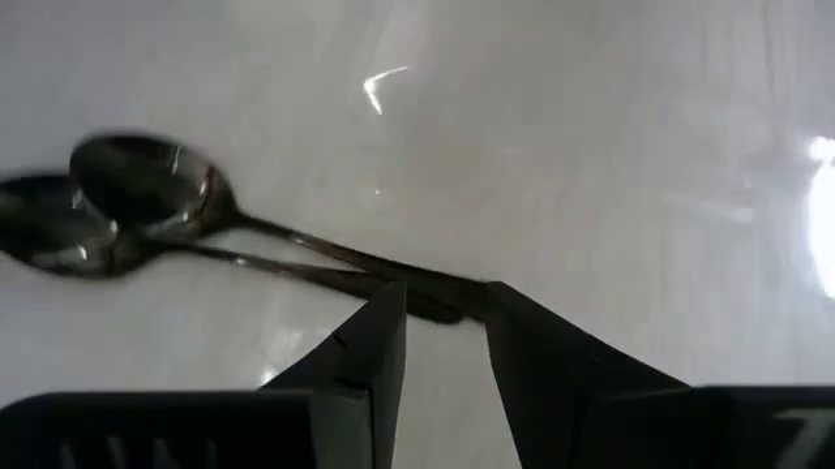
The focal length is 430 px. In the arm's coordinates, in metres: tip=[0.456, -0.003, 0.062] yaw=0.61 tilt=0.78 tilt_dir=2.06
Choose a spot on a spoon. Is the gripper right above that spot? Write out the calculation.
Spoon: at (132, 184)
Going straight down, the gripper lands at: (426, 342)
Offset right in the picture: about -0.109 m
Offset up in the picture: about 0.048 m
Picture right, in the arm's axes = (cos(yaw), sin(yaw)) = (cos(0.61), sin(0.61)) = (0.820, 0.573)
Picture up, in the arm's axes = (-sin(yaw), cos(yaw)) = (-0.573, 0.820)
Move = offset right * picture right + offset up * picture up = -0.109 * (0.820, 0.573) + 0.048 * (-0.573, 0.820) = (-0.117, -0.023) m
Target = tip + move = (0.456, -0.003) + (-0.117, -0.023) = (0.339, -0.026) m
Length of the move = sqrt((-0.117)^2 + (-0.023)^2) = 0.119 m
Lined up (within 0.02 m)? 0.119 >= 0.02, so no
